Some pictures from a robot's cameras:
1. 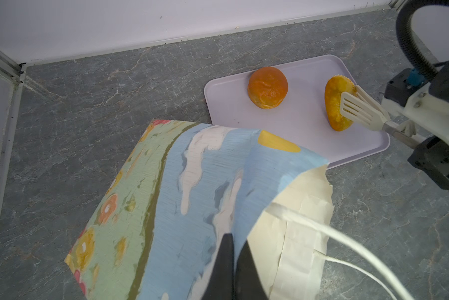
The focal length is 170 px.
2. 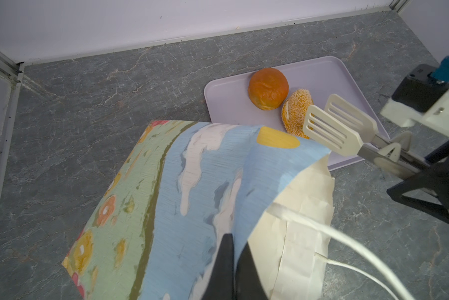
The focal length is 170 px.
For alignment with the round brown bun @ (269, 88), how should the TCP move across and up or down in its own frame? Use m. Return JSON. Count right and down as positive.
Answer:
{"right_m": 0.09, "down_m": -0.03}
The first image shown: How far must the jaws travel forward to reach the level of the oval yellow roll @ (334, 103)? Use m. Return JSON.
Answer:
{"answer_m": 0.29}
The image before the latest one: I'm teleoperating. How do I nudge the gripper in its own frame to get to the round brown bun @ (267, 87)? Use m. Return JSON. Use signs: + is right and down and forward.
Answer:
{"right_m": 0.09, "down_m": -0.03, "forward_m": 0.32}
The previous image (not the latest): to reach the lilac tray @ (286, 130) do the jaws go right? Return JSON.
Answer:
{"answer": true}
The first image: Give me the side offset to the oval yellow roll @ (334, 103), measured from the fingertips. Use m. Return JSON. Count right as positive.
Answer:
{"right_m": 0.22}
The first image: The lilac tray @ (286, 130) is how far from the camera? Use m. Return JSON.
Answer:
{"answer_m": 0.39}
